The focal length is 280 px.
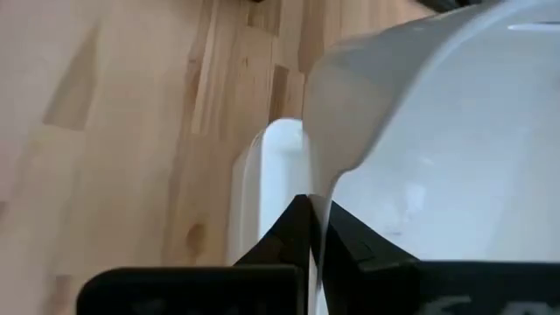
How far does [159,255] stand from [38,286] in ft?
0.297

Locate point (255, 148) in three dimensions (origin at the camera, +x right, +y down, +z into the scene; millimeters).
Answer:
(-38, -12, 317)

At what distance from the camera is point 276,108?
350 mm

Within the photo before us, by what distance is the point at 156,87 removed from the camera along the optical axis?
29.2 centimetres

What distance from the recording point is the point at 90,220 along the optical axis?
0.250 metres

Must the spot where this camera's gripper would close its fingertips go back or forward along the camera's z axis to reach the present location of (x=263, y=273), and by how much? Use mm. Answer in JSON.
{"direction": "back", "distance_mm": 74}

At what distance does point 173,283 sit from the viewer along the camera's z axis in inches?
1.37

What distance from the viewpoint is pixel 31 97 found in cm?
24.5

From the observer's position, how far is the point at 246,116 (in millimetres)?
331

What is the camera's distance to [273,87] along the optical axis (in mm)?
352

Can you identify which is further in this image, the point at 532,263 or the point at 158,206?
the point at 158,206

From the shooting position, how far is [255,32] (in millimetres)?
353

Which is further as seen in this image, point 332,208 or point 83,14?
point 83,14

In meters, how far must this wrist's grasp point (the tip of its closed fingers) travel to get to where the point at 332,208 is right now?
0.019

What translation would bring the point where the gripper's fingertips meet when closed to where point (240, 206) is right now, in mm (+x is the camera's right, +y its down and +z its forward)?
(-64, 33, 201)

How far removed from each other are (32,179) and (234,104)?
195 millimetres

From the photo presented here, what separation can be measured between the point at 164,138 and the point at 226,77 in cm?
9.9

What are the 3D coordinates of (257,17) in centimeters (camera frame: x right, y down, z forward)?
(-4.0, -17.8, 35.6)

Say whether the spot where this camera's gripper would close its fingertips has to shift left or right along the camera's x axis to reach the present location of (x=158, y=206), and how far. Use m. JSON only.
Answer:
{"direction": "left", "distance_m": 0.138}

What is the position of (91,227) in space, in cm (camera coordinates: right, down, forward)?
(-17.6, 6.1, 25.0)

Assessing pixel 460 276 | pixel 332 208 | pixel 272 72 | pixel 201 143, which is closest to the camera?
pixel 460 276

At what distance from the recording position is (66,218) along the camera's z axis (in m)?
0.243

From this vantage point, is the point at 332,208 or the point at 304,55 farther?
the point at 304,55

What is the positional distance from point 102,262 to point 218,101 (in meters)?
0.192

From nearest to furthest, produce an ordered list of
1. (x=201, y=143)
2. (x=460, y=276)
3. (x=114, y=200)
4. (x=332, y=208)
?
(x=460, y=276)
(x=332, y=208)
(x=114, y=200)
(x=201, y=143)

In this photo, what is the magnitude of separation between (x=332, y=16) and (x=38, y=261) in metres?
0.436
